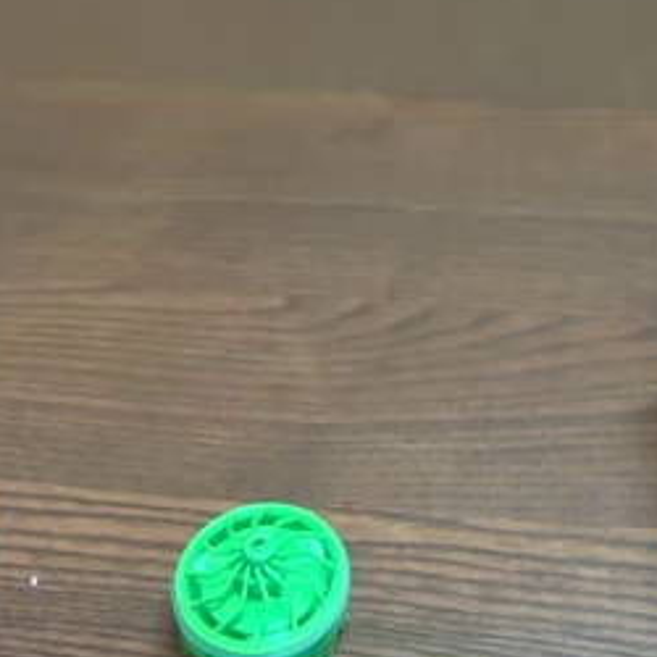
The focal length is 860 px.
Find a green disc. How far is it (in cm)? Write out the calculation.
Pixel: (264, 582)
Edges: (174, 588), (348, 588)
Apparent span = 348 - 174 = 174 px
True span: about 4.9 cm
Depth = focal length * true span / apparent span = 860 * 4.9 / 174 = 24.2 cm
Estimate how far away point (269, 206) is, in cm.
47.2
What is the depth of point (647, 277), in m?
0.43
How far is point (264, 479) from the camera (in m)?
0.31
